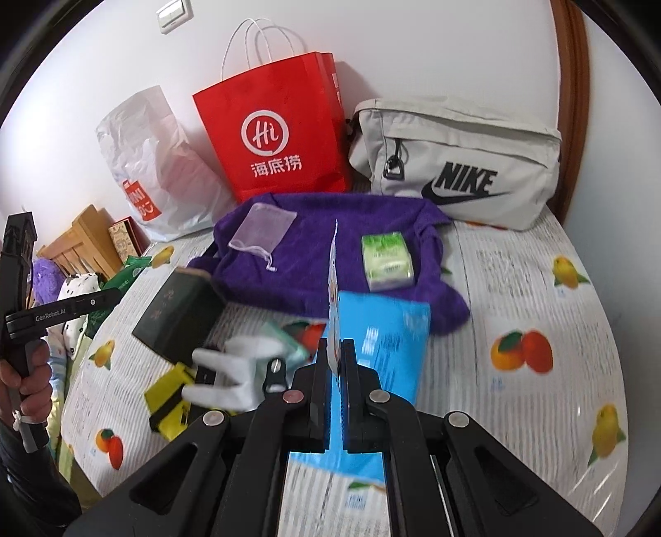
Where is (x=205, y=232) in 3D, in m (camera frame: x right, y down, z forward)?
(-0.277, -0.103, 0.483)

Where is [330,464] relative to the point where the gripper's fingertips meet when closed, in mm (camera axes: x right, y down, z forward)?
(-5, 89, 12)

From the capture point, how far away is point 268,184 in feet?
1.453

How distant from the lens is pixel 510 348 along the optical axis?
0.220 m

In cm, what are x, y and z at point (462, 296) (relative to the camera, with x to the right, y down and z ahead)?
(15.0, 1.8, 27.7)

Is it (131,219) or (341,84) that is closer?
(341,84)

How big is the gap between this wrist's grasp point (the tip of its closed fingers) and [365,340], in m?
0.075

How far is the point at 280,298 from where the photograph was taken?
291 mm

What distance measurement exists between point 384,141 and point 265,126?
0.195m

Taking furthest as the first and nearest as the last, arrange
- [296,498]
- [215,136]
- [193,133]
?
[193,133]
[215,136]
[296,498]

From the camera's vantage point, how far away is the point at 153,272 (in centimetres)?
43.3

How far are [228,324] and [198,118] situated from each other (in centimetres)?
48.2

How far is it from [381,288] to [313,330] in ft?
0.300

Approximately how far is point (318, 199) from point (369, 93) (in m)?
0.240

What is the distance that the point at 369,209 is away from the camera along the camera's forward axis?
395mm

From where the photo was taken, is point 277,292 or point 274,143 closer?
point 277,292

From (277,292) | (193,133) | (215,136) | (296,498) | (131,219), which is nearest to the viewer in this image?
(296,498)

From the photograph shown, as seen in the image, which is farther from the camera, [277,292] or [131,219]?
[131,219]

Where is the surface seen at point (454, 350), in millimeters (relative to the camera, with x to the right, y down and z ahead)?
(123, 72, 237)

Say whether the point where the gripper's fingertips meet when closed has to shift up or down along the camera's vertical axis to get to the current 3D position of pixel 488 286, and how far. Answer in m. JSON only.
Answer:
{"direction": "up", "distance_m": 0.030}

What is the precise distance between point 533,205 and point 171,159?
2.059 feet

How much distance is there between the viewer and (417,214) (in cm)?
35.6

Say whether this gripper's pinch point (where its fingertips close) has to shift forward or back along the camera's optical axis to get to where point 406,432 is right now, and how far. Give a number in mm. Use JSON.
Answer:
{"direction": "back", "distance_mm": 70}

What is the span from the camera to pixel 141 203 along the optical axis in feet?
1.249

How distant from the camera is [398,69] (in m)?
0.340

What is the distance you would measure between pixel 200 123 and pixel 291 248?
40.6 centimetres

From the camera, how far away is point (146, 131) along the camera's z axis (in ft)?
0.958
